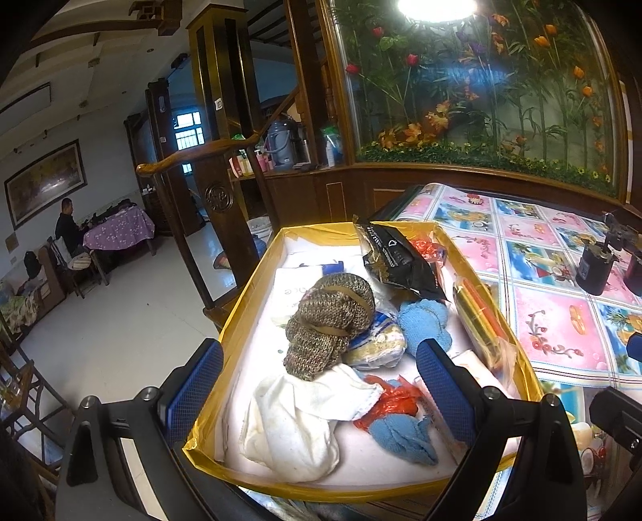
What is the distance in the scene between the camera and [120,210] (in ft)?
8.990

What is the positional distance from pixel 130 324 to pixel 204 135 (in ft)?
5.965

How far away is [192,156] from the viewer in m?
0.631

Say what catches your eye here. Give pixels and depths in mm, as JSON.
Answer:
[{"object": "black foil packet", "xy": [395, 261], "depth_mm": 222}, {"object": "blue fluffy cloth", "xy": [427, 321], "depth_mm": 174}, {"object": "white cloth", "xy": [297, 421], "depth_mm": 125}, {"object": "crumpled red plastic bag", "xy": [391, 401], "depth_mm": 134}, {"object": "yellow-rimmed box", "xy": [257, 281], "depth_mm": 266}, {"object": "gold-and-red wrapped pack", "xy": [480, 317], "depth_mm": 152}]

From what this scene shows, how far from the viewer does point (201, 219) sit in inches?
137.75

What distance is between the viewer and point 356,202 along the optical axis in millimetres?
1572

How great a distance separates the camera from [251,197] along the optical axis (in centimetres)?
204.1

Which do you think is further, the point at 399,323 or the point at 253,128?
the point at 253,128

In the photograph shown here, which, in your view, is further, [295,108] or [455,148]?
[295,108]

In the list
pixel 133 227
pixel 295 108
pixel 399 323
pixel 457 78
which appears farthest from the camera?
pixel 133 227

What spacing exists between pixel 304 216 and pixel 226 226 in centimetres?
94.1

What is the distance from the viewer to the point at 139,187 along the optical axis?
3556 mm

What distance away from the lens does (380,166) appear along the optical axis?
132.9 centimetres

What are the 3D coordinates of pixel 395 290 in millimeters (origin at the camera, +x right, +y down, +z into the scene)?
(77, 21, 246)

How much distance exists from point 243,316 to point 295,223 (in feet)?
5.141

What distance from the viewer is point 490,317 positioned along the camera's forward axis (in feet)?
0.485

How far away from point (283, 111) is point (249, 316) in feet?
6.634

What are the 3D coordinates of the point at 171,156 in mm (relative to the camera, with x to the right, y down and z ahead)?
(-452, -346, 589)
